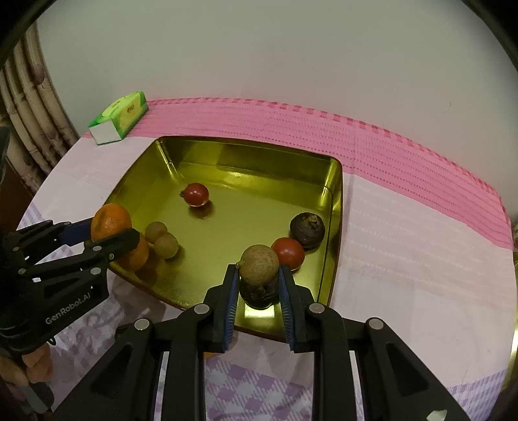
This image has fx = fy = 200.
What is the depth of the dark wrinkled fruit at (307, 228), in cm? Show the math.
Physical size ≈ 3.3 cm
Edges: (296, 216), (320, 242)
Size in the image = √((320 − 296)² + (242 − 216)²) = 35 px
Depth = focal length × physical size ÷ size in the image = 200 × 3.3 ÷ 35 = 18.9 cm
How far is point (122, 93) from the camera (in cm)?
41.4
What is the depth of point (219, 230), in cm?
20.7
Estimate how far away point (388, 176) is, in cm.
24.2
